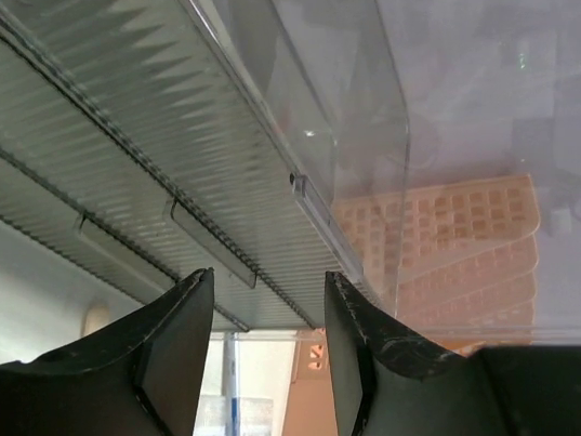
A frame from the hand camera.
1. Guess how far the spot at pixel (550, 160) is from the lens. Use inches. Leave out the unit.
20.4
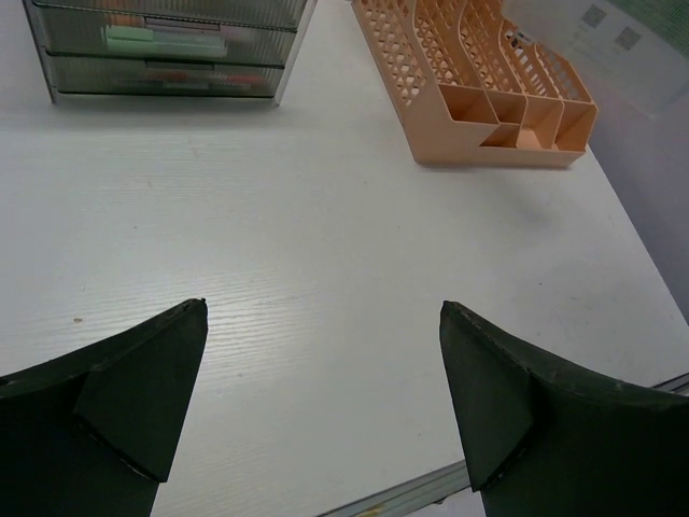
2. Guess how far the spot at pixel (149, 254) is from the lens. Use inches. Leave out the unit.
16.0
